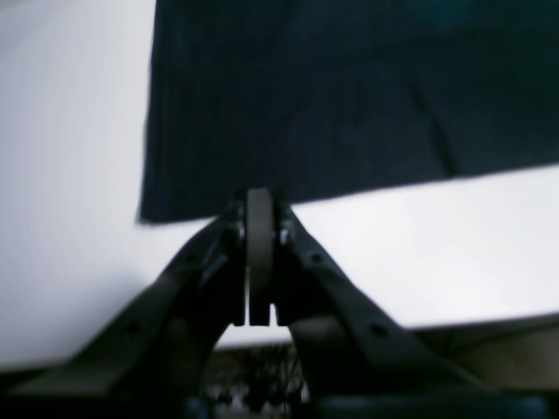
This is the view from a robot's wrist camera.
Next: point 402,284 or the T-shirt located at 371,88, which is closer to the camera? point 402,284
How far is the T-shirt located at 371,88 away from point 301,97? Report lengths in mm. approx. 57 mm
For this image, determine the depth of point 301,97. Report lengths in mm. approx. 271 mm
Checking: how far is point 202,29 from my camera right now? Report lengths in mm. approx. 323 mm
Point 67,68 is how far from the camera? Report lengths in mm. approx. 323 mm
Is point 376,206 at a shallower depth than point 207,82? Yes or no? yes
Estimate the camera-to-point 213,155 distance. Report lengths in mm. approx. 257 mm
